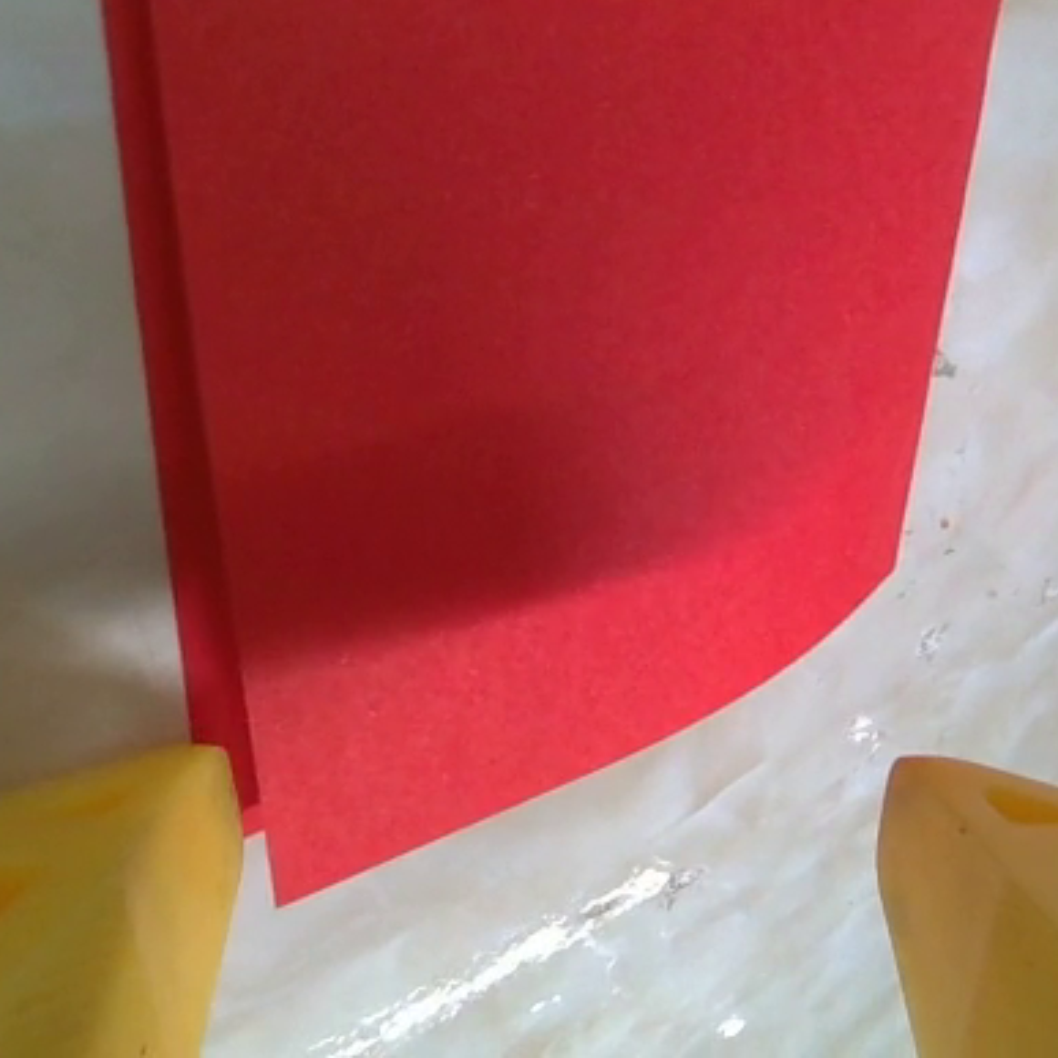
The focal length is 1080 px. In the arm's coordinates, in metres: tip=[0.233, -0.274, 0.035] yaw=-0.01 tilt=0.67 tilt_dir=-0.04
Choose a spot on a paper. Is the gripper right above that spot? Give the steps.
Paper: pixel (572, 239)
Going straight down, the gripper lands at: (436, 679)
Gap right in the picture ≈ 0.017 m
Gap up in the picture ≈ 0.042 m
Picture right, in the arm's axes = (cos(yaw), sin(yaw)) = (cos(-0.01), sin(-0.01)) = (1.000, -0.010)
Picture up, in the arm's axes = (-sin(yaw), cos(yaw)) = (0.010, 1.000)
Move = gap right × picture right + gap up × picture up = 0.017 × (1.000, -0.010) + 0.042 × (0.010, 1.000) = (0.017, 0.042) m
Goal = tip + move = (0.233, -0.274) + (0.017, 0.042) = (0.250, -0.232) m
Distance to move = √(0.017² + 0.042²) = 0.045 m
Lined up (within 0.02 m)? 0.045 ≥ 0.02, so no
